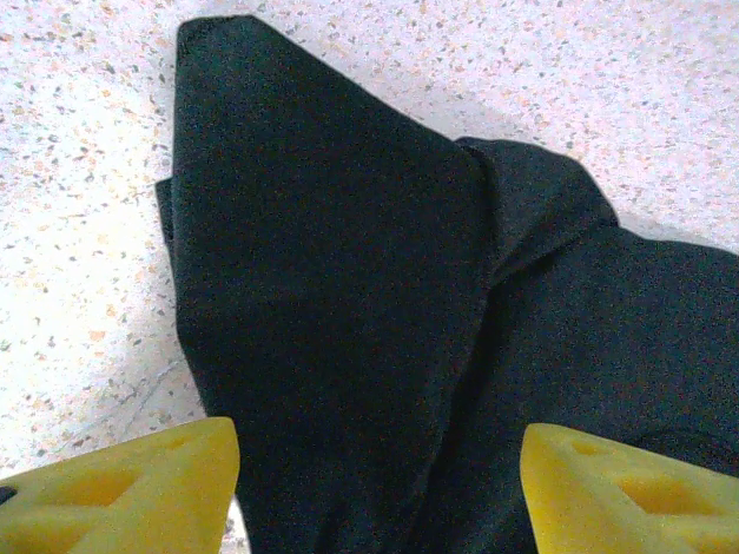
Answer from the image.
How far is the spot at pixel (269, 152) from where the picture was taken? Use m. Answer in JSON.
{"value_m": 0.166}

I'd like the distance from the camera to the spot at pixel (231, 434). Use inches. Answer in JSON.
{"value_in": 3.6}

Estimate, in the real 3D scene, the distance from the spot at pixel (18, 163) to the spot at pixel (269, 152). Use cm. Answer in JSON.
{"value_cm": 8.6}

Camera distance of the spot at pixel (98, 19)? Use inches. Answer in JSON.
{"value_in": 6.5}

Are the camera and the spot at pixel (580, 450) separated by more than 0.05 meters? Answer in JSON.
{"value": true}

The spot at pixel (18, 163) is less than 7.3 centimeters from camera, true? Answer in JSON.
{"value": false}

